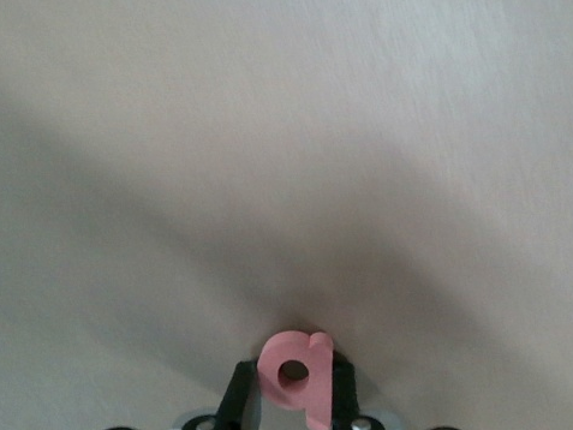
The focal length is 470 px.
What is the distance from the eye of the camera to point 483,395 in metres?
0.150

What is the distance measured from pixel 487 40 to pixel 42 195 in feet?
0.481

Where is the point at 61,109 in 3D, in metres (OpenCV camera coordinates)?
(-0.070, -0.033, 0.151)

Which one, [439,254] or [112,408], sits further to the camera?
[112,408]

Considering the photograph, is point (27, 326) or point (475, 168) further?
point (27, 326)

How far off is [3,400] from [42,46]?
12.5 cm

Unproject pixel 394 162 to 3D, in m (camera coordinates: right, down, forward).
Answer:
(0.033, -0.016, 0.140)

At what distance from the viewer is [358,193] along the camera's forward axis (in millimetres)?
143

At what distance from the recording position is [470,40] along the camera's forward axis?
130 mm

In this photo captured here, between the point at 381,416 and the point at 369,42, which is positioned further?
the point at 381,416

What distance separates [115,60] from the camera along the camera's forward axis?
5.73 inches

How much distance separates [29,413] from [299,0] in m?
0.170

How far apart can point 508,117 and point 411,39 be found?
0.121 feet

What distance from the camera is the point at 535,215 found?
5.37 inches

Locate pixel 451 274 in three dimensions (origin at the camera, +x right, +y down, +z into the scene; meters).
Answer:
(0.052, 0.019, 0.144)

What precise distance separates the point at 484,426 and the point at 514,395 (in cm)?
1.5

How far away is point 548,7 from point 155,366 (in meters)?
0.167

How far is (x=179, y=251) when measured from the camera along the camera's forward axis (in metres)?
0.155

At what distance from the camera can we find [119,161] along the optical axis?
15.2 cm

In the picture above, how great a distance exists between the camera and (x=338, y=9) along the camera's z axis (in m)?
0.133

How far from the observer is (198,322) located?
159 mm
